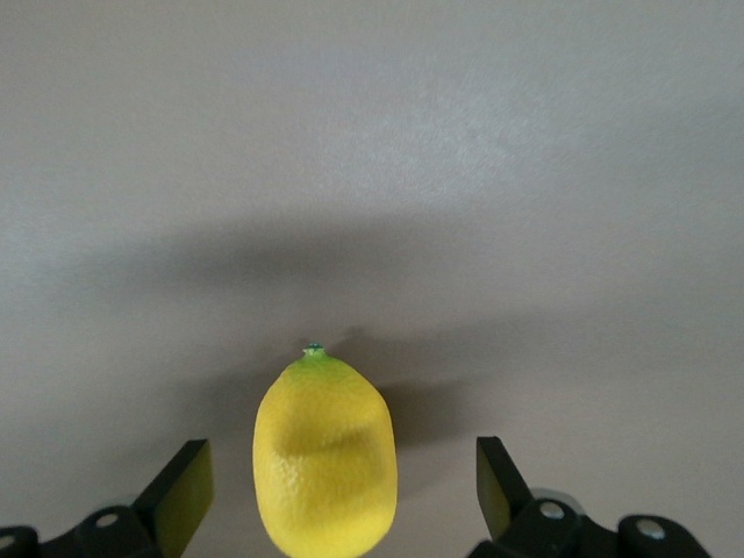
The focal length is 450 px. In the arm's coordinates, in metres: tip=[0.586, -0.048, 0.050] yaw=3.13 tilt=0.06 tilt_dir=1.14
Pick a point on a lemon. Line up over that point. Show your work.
Lemon: at (323, 446)
Where the gripper would land: (345, 444)
Error right in the picture ≈ -0.007 m
Error up in the picture ≈ 0.000 m
Picture right, in the arm's axes = (cos(yaw), sin(yaw)) = (cos(3.13), sin(3.13)) = (-1.000, 0.012)
Picture up, in the arm's axes = (-sin(yaw), cos(yaw)) = (-0.012, -1.000)
Move = error right × picture right + error up × picture up = -0.007 × (-1.000, 0.012) + 0.000 × (-0.012, -1.000) = (0.007, 0.000) m
Target = tip + move = (0.586, -0.048) + (0.007, 0.000) = (0.593, -0.048) m
Length of the move = √(0.007² + 0.000²) = 0.007 m
Lined up before moving (within 0.02 m)? 0.007 < 0.02, so yes
